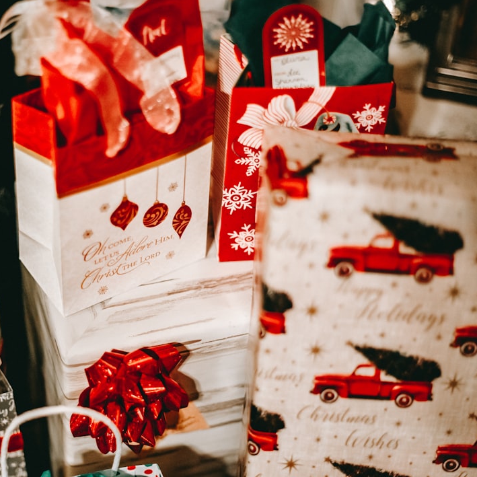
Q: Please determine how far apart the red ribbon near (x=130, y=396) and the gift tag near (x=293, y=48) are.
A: About 35.3 cm.
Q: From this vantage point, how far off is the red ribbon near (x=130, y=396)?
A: About 73.5 cm.
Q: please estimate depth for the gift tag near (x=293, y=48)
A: About 77.1 cm.
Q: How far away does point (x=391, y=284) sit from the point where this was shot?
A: About 62.7 cm.
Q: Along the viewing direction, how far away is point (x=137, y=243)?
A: About 76.4 cm.
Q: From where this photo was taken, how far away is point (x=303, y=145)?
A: About 63.4 cm.
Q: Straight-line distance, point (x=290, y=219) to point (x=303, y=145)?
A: About 6.1 cm.
